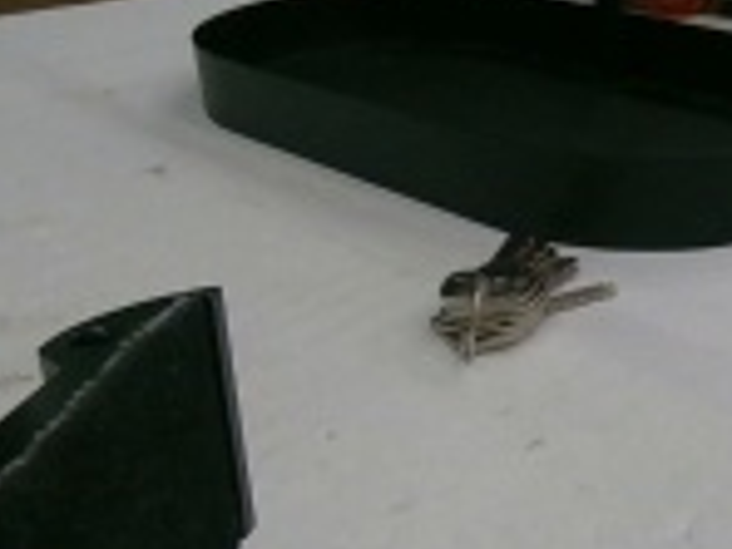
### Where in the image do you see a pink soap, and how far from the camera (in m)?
There isn't a pink soap in this view.

### the depth at the tray at [531, 111]?
The z-distance from the camera to the tray at [531, 111] is 0.436m.

### Camera distance of the spot at [675, 368]?
Along the camera's viewing axis, the spot at [675, 368] is 0.249m out.

